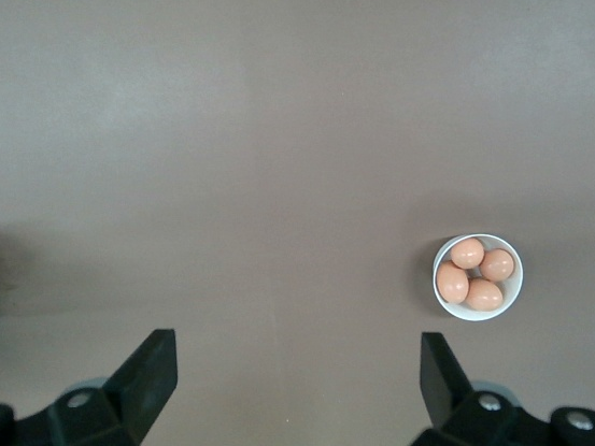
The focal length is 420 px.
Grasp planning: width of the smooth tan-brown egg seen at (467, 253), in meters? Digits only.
0.043
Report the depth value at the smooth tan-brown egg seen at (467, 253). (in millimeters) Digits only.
539
